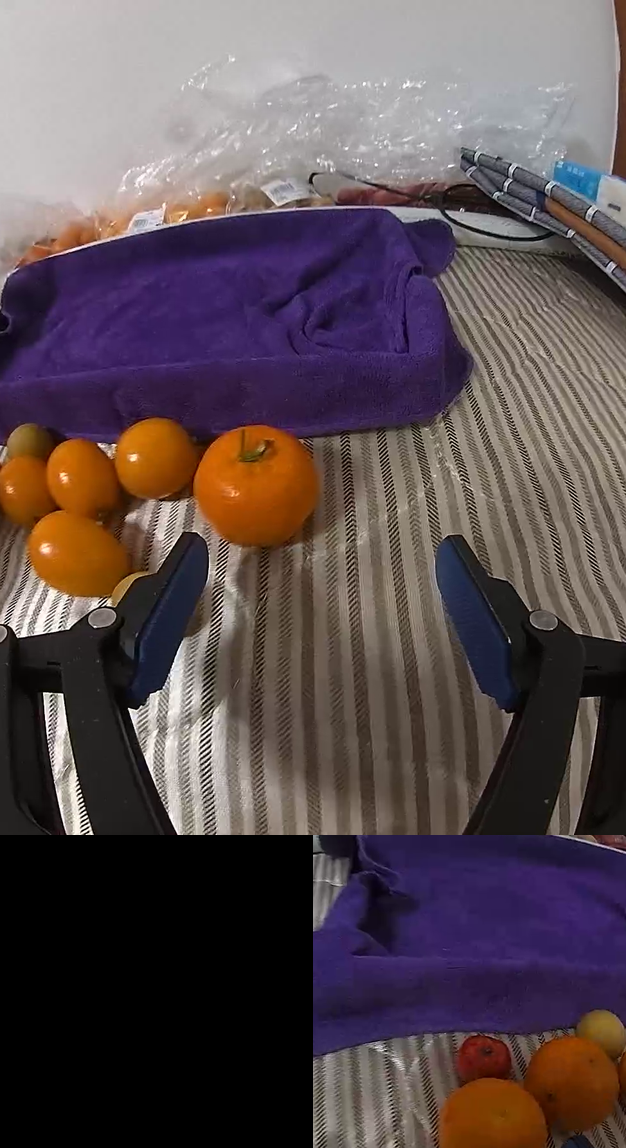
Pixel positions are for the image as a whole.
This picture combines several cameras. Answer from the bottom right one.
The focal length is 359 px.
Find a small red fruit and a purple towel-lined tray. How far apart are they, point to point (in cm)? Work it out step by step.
Small red fruit: at (482, 1058), depth ≈ 14.6 cm
Purple towel-lined tray: at (510, 927), depth ≈ 23.0 cm
Gap across the image ≈ 9.0 cm
Depth gap = 23.0 - 14.6 = 8.4 cm
Total distance = √(gap across the image² + depth gap²) = √(9.0² + 8.4²) = 12.3 cm
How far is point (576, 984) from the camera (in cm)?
16.0
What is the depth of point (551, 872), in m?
0.300
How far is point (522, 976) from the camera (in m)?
0.155
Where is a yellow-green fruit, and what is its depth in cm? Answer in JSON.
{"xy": [601, 1031], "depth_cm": 15.9}
